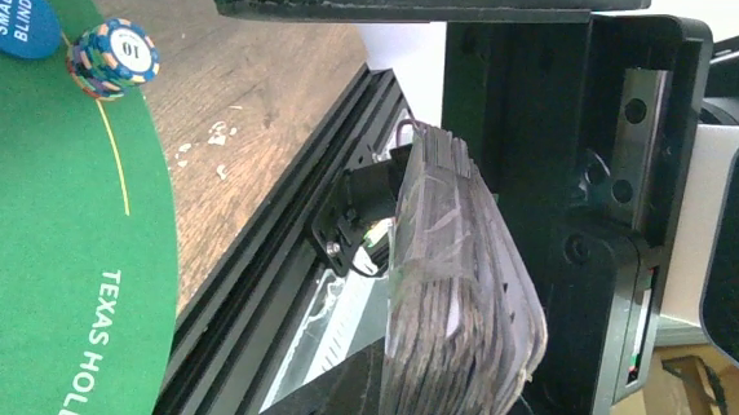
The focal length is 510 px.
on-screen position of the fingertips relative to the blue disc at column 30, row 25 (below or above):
below
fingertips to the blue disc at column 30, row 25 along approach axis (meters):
0.226
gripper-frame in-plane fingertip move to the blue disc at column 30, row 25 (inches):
8.7 to the left and 1.5 up
